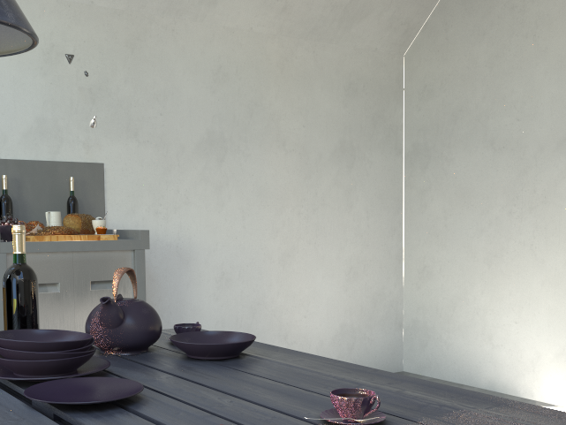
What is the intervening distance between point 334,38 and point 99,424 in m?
4.45

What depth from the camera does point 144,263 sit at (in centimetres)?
395

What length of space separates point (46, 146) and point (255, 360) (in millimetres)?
2702

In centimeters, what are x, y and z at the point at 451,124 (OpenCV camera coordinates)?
(117, -61, 550)

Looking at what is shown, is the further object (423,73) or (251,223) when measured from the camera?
(423,73)

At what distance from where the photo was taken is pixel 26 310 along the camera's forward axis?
6.43 ft

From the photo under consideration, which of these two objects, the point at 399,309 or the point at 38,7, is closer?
the point at 38,7

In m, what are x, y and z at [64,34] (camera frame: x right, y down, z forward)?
(-1.20, -0.98, 4.31)

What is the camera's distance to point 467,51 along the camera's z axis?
17.7ft

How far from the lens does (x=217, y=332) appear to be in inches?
83.4

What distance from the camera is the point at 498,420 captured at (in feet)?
4.47

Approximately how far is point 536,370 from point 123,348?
3.59 metres

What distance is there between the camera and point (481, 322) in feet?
17.3

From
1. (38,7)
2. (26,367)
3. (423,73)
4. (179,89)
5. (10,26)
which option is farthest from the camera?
(423,73)

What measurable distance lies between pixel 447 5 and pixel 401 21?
1.07 ft

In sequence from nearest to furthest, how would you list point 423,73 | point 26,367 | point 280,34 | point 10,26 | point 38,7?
point 10,26 → point 26,367 → point 38,7 → point 280,34 → point 423,73

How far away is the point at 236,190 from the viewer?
497 centimetres

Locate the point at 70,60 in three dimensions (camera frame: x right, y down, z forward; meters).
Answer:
(-1.18, -0.84, 4.32)

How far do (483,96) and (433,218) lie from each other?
3.01 ft

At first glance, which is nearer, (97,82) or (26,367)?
(26,367)

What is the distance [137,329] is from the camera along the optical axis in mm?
2006

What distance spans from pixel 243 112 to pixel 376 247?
1.46 m

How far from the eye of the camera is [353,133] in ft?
18.3
